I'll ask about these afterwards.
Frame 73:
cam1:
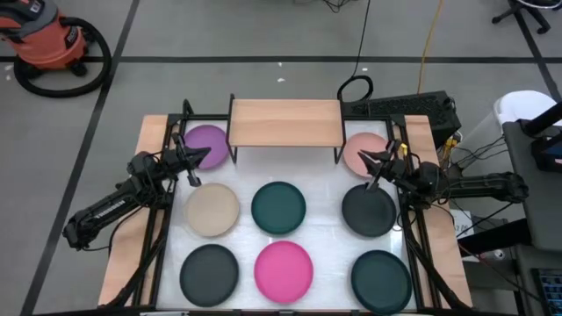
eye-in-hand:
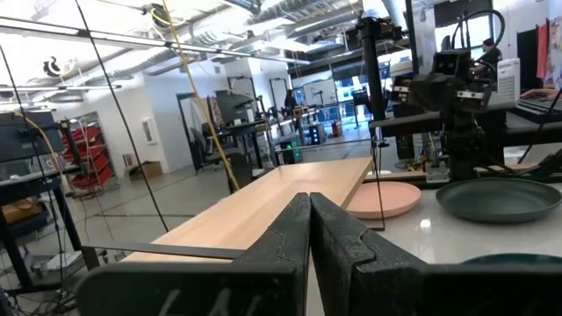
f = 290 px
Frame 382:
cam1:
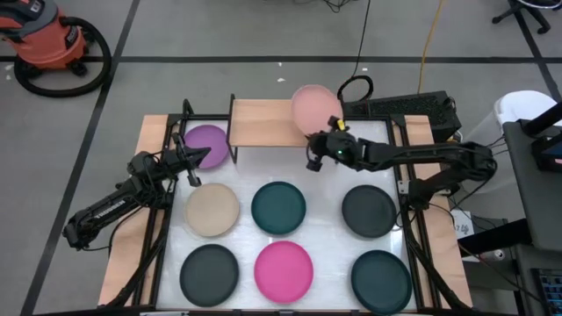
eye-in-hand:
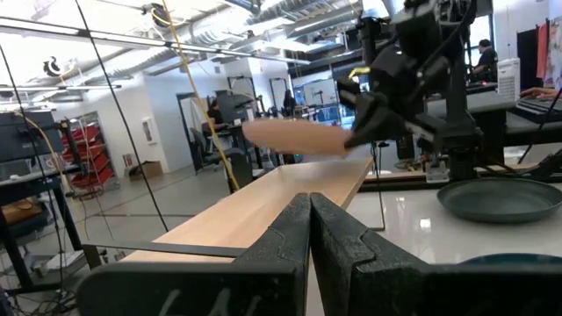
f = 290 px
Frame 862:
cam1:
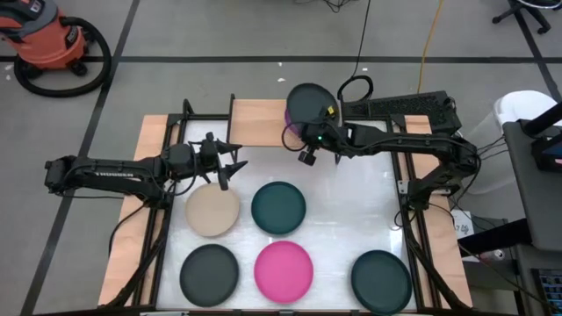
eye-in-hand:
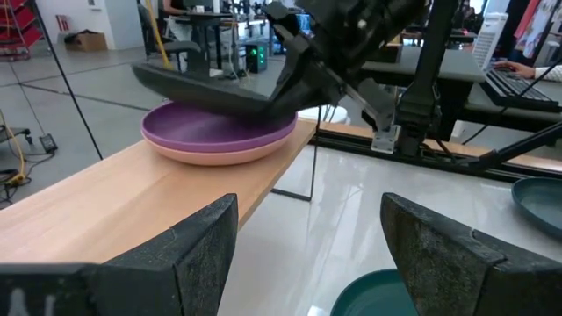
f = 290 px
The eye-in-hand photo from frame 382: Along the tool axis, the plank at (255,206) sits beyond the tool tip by 23.2cm.
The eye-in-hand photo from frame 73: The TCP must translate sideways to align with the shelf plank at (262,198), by 4.0cm to the left.
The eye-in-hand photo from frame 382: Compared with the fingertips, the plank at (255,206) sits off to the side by 4.8cm to the left.
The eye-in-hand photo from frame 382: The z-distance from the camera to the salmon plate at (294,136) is 38.8cm.
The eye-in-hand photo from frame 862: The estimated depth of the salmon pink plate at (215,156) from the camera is 29.2cm.
